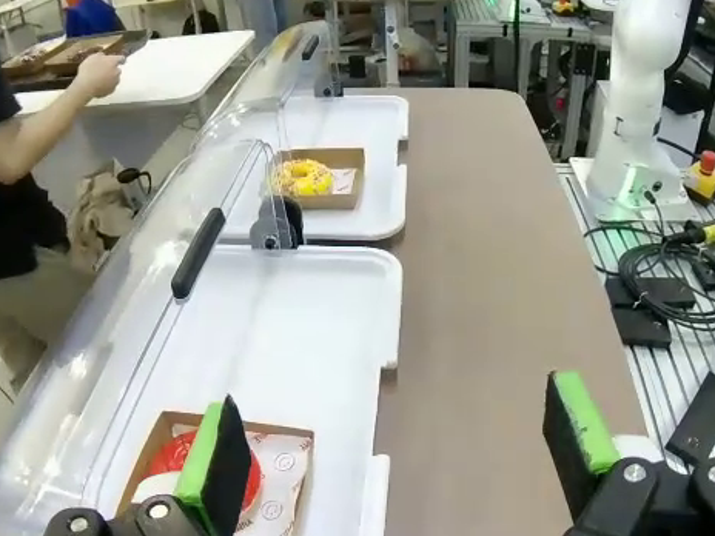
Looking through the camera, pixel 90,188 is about 166 centimeters away.
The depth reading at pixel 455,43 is 232 centimeters.
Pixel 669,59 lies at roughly 80 centimeters from the camera.
